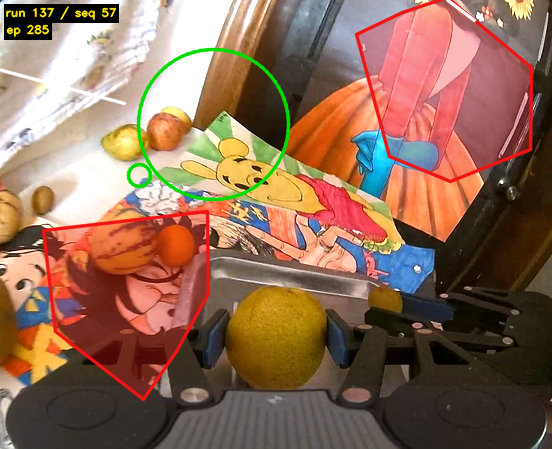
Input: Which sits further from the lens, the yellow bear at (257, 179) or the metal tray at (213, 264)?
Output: It's the yellow bear.
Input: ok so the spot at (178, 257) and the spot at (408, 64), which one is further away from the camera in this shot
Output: The spot at (408, 64), by depth.
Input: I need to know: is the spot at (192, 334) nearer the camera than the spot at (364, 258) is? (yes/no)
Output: yes
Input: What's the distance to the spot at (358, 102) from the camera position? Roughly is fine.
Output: 625 mm, roughly.
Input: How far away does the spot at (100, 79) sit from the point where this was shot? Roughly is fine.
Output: I'd say 240 mm.
